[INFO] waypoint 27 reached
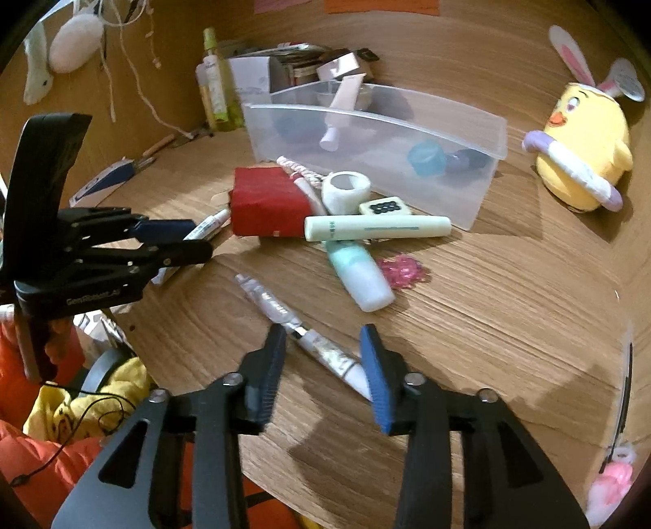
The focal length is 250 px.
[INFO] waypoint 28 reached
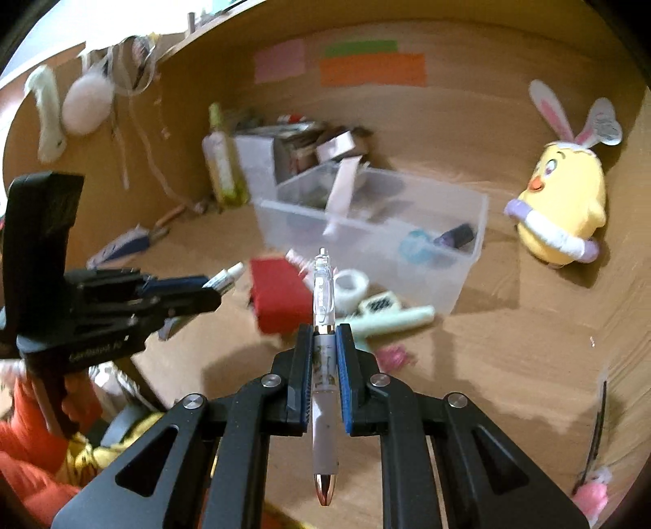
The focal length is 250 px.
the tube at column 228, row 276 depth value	182 millimeters
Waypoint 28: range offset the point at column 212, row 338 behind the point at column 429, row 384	60 millimeters
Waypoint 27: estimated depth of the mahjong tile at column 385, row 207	178 millimeters
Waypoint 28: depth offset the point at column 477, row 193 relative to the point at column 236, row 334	37 millimeters
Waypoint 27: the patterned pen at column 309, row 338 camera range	126 millimeters
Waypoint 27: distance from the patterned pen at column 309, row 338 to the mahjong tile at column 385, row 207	111 millimeters
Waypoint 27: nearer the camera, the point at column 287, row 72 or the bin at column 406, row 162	The bin at column 406, row 162
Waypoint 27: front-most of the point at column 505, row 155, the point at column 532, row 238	The point at column 505, row 155
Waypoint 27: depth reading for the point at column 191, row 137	389 millimeters
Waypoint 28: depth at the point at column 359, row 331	197 millimeters
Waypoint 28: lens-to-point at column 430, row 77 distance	298 millimeters
